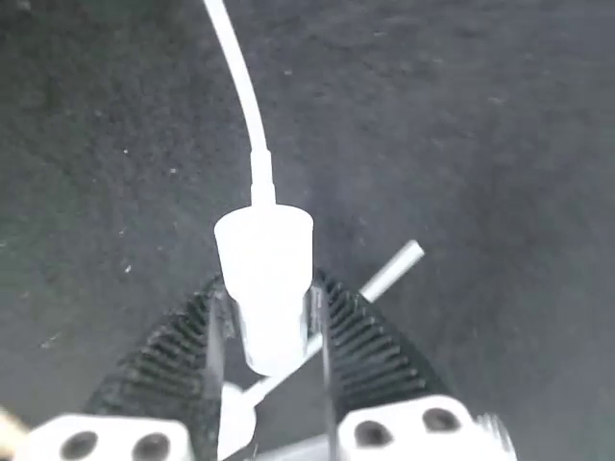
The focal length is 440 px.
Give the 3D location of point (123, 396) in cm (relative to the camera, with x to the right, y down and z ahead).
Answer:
(-3.4, 3.3, 8.4)

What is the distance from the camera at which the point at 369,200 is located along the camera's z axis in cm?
15.2

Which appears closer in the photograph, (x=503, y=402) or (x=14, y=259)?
(x=14, y=259)

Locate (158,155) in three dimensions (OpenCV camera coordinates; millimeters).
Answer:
(-45, -23, 137)

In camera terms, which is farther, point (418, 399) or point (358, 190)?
point (358, 190)

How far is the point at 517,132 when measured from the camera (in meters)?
0.147

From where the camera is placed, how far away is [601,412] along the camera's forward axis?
214mm

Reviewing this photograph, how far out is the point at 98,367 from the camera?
6.57 inches

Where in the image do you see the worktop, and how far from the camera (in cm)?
[461,115], 14.3 cm

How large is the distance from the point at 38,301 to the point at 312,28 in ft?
0.423

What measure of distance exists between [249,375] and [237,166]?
88 millimetres

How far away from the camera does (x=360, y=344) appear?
0.334 ft

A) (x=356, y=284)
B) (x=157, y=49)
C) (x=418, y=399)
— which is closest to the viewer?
(x=418, y=399)

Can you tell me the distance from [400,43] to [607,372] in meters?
0.181

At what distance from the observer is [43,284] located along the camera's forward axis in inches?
5.91

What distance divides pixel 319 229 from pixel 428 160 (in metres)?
0.044

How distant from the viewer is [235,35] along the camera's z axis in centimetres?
12.5

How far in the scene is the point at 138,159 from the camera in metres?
0.136
